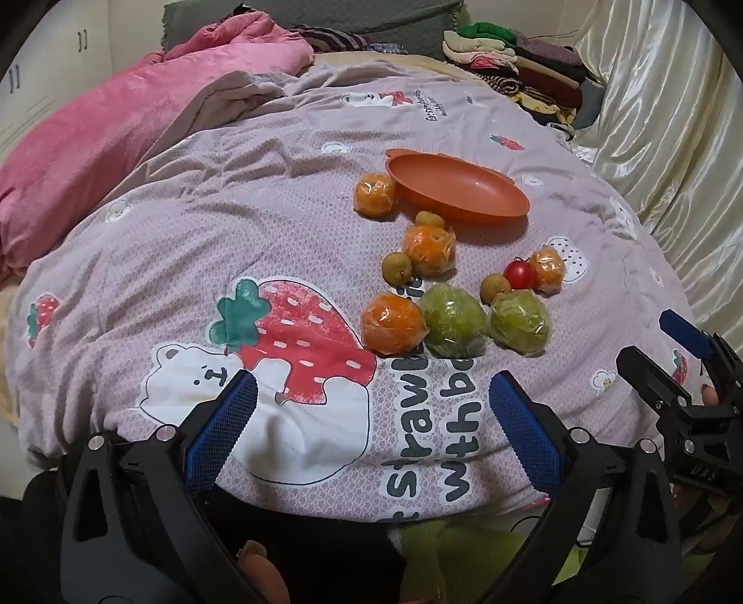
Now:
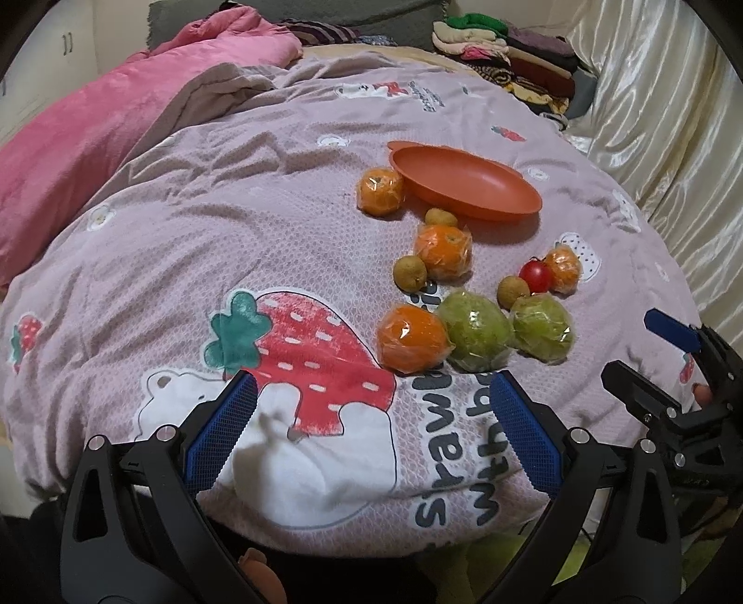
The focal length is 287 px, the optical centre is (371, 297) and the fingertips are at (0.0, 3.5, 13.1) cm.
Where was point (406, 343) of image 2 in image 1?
[385, 325]
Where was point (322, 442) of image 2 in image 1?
[306, 408]
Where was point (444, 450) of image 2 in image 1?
[415, 423]
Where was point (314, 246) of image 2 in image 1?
[311, 241]
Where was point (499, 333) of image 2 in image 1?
[473, 322]
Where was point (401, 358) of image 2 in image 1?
[380, 339]
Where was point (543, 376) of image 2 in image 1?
[519, 366]
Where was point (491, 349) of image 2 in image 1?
[465, 335]
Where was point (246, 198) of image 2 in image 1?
[253, 197]
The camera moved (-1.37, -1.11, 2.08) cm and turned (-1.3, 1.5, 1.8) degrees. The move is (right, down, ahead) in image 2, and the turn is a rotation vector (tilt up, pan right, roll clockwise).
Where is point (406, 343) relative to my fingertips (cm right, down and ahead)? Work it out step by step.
Match in image 1: (385, 325)
Lens distortion: small
Without the rotation = (385, 325) rotated by (1.3, -1.5, -1.8) degrees = (378, 318)
Shift in x = 378 − 406 = -28 px
Pixels from centre = 378 − 371 = 7 px
Depth = (focal length × move right − pixels from centre × move ahead) / shift = (287 × (-1.37) − 7 × 2.08) / (-28) = (-393.19 − 14.56) / (-28) = -407.75 / (-28) = 14.6 cm
Right of the camera = (x − centre x) × depth / focal length = (406 − 371) × 14.6 / 287 = 1.8 cm
Down from the camera = (y − centre y) × depth / focal length = (343 − 297) × 14.6 / 287 = 2.3 cm
From the fingertips = (right, down, depth) − fingertips = (1.8, 2.3, 14.6) − (0.0, 3.5, 13.1) = (1.8, -1.2, 1.5) cm
Is that point where the fingertips would close? no
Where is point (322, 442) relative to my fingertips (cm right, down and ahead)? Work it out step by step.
Match in image 1: (306, 408)
Lens distortion: too large to triangulate
Depth ≈ 11.9 cm
Right of the camera ≈ -2.2 cm
Down from the camera ≈ 6.7 cm
From the fingertips = (right, down, depth) − fingertips = (-2.2, 6.7, 11.9) − (0.0, 3.5, 13.1) = (-2.2, 3.2, -1.2) cm
Is that point where the fingertips would close? no
